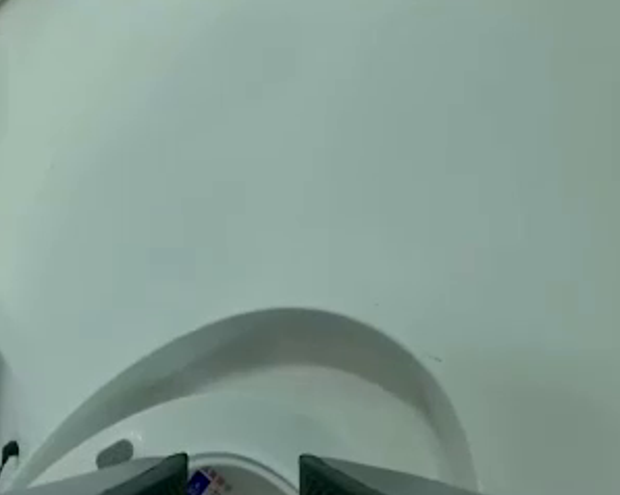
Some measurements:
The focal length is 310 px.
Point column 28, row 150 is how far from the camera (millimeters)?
618
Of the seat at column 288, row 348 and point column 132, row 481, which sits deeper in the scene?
seat at column 288, row 348
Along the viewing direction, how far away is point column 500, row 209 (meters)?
0.27
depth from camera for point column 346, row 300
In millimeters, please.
286
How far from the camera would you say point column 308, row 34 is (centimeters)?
39
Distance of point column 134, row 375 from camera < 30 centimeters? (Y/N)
Y.
